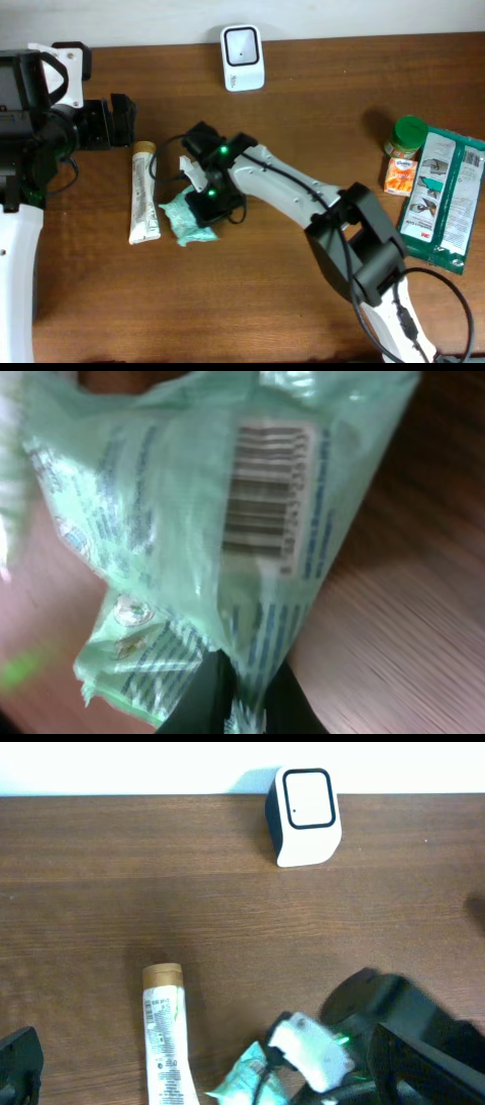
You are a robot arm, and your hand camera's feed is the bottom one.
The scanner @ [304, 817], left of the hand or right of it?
right

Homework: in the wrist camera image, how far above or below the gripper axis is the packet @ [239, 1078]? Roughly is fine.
down: 23 cm

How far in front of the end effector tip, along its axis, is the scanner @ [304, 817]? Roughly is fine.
41 cm

